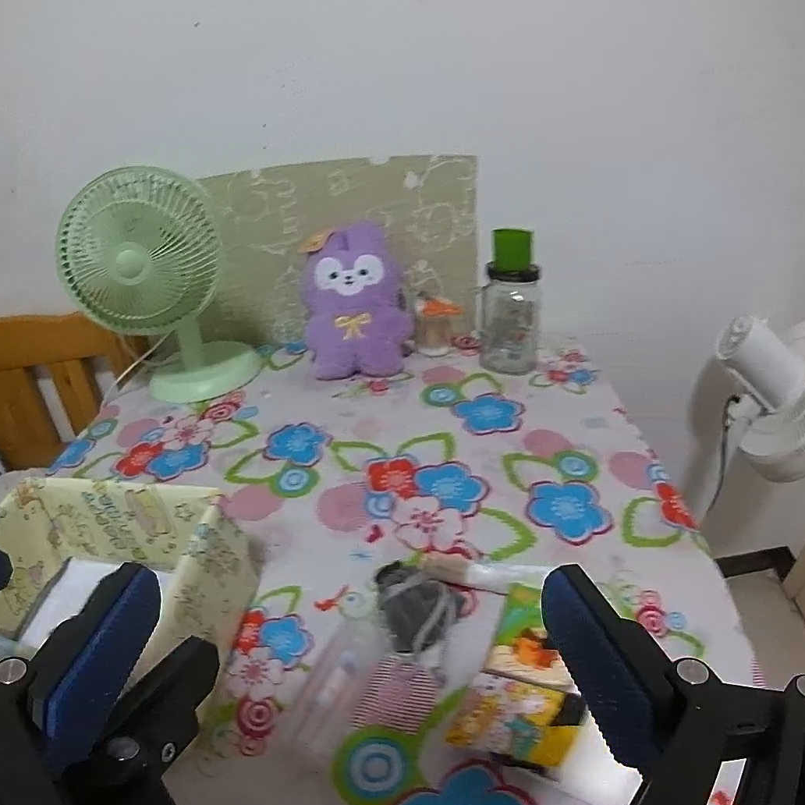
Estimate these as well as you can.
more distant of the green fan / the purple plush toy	The purple plush toy
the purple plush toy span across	123 millimetres
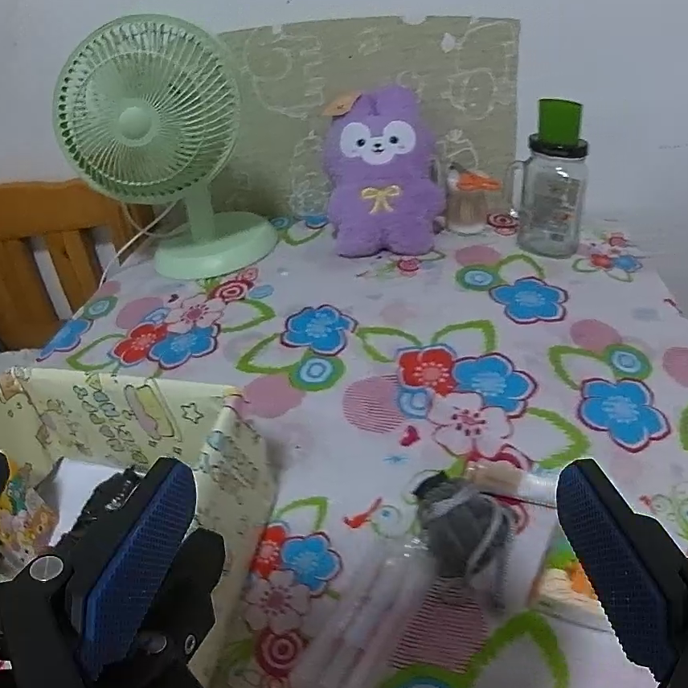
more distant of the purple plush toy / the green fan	The purple plush toy
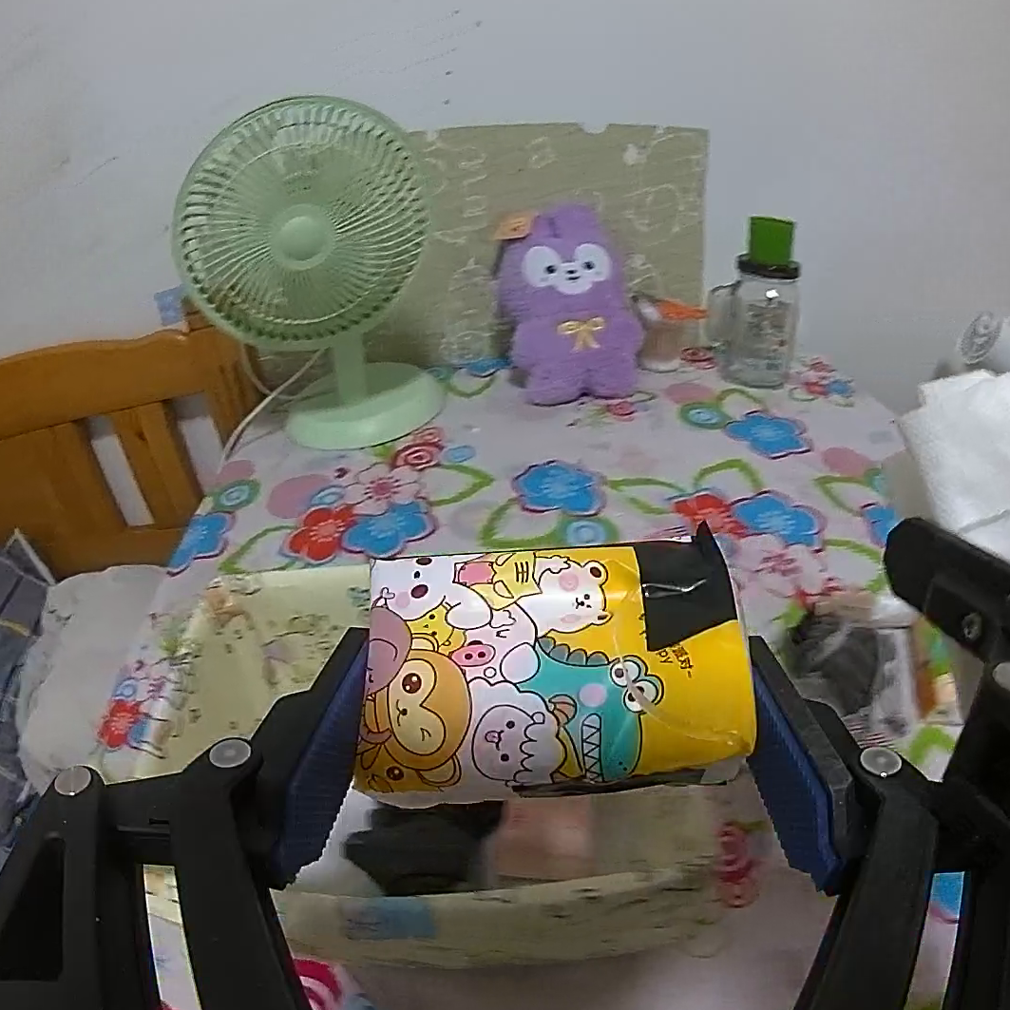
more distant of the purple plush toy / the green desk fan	The purple plush toy
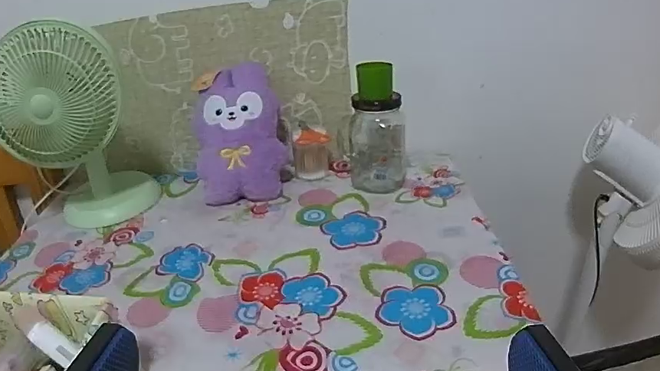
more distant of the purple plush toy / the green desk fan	The purple plush toy
